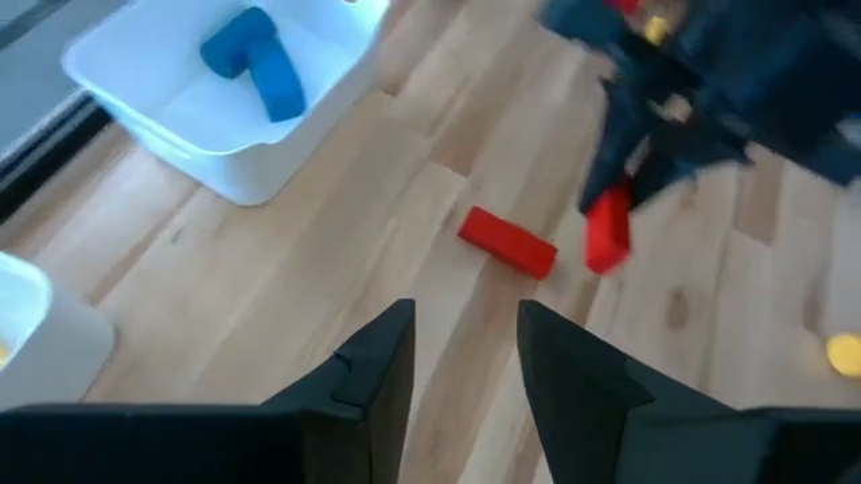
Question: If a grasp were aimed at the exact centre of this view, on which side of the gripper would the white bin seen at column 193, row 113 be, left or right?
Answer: Left.

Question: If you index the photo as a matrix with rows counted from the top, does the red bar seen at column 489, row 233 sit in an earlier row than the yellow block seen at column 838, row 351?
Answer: Yes.

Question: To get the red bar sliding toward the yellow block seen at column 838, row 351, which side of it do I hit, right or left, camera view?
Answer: Left.

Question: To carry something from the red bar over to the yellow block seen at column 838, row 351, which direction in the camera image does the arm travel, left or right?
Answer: Right.

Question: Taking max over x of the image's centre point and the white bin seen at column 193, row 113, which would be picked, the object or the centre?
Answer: The centre.

